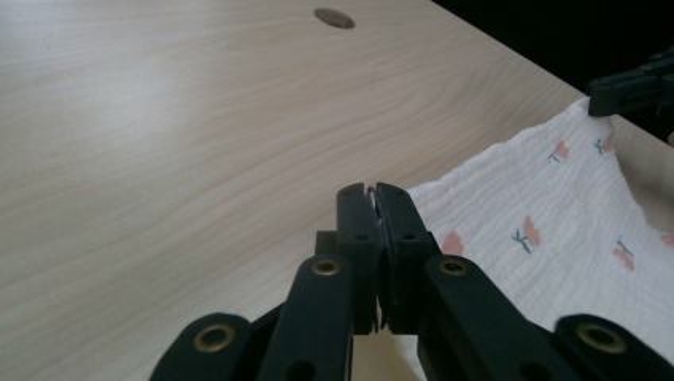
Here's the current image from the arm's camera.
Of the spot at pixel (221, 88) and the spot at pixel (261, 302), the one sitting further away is the spot at pixel (221, 88).
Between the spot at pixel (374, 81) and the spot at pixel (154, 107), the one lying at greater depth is the spot at pixel (374, 81).
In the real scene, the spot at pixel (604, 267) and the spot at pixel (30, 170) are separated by 334 mm, point to point.
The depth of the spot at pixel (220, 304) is 147 mm.
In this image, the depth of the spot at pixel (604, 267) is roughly 225 mm.
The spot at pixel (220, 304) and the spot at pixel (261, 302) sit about 18 mm from each other.
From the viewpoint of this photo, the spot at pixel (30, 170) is 163 mm away.
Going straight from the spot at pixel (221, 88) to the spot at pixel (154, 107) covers 50 mm.
